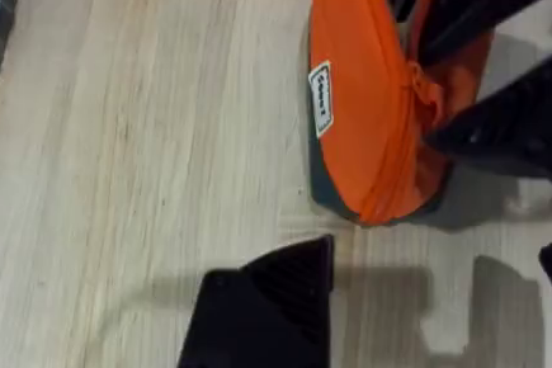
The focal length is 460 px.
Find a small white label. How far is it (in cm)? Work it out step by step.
Pixel: (320, 74)
Endpoints: (318, 66), (325, 131)
Span in pixels = sqrt((325 - 318)^2 + (131 - 66)^2) = 65 px
Real span: about 3.6 cm
Depth = focal length * real span / span in pixels = 460 * 3.6 / 65 = 25.5 cm
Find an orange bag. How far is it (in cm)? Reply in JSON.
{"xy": [382, 98], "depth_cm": 22.1}
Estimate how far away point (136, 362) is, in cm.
26.6
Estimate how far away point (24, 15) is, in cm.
29.8
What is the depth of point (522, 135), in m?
0.159
